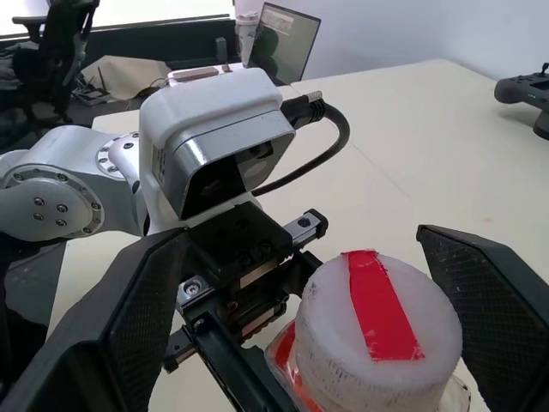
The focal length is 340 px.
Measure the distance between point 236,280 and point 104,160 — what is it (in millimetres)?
126

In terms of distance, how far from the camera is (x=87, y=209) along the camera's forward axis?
20.8 cm

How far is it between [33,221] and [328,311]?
211 millimetres

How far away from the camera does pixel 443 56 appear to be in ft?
2.617

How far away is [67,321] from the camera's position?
59 millimetres

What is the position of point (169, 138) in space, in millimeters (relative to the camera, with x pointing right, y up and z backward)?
(-30, 21, -103)

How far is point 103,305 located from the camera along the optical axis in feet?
0.202

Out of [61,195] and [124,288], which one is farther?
[61,195]

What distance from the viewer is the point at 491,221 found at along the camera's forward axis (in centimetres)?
37.0

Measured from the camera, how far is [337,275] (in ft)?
0.290

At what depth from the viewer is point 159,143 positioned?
104mm

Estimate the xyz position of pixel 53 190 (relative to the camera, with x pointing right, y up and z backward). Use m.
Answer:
(-0.127, 0.009, -0.197)

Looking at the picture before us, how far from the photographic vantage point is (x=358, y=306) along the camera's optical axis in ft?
0.261

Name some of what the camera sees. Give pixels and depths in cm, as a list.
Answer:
- pinkish-white cap [377, 330]: 7.5 cm

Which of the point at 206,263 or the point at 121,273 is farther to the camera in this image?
the point at 206,263

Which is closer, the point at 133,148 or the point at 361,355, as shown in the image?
the point at 361,355

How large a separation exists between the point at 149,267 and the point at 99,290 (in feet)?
0.036
